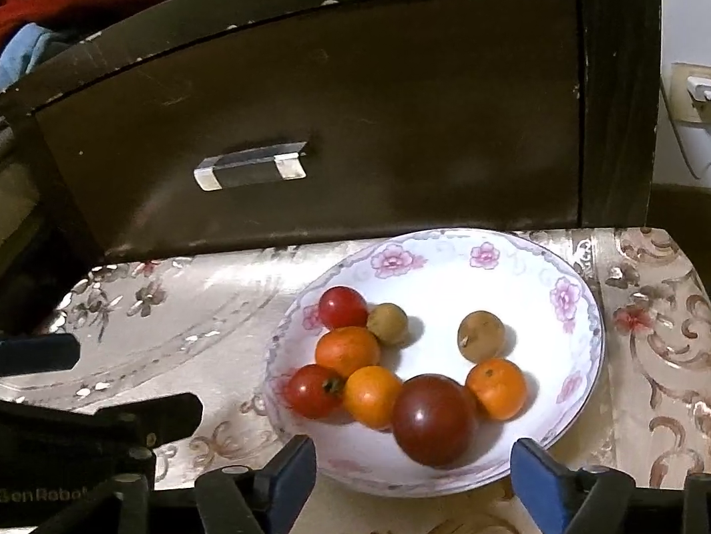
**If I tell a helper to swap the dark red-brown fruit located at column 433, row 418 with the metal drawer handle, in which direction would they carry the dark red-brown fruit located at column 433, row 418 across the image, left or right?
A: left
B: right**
A

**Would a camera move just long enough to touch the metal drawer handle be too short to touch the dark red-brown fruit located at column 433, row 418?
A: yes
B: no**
B

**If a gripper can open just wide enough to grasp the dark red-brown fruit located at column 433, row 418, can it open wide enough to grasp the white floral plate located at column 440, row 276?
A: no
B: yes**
A

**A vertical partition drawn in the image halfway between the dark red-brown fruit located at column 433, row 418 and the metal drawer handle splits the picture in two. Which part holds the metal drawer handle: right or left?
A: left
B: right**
A

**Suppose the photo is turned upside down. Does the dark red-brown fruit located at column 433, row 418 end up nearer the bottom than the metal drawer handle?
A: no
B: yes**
A

